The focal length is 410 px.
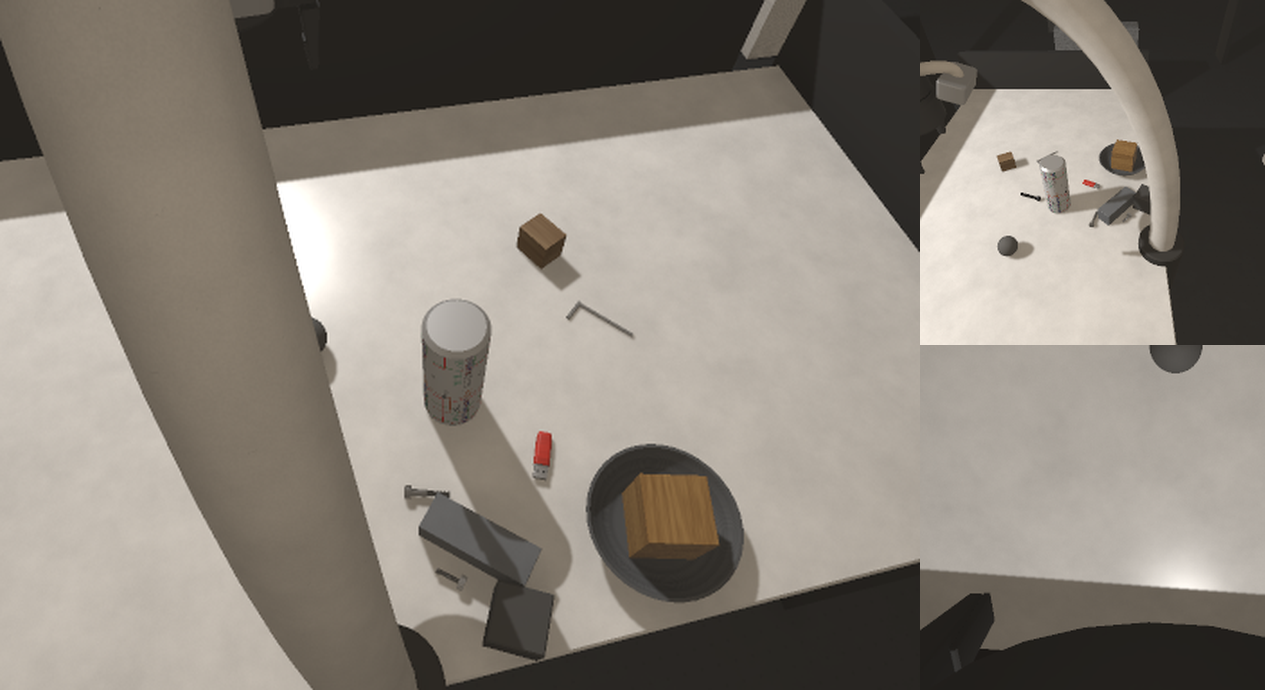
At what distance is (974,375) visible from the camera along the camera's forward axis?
350 mm

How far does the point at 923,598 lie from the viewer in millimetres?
453

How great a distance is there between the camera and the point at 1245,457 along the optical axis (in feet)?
1.116

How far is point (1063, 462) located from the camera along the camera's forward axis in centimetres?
36.9

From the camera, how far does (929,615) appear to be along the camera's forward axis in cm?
46.2
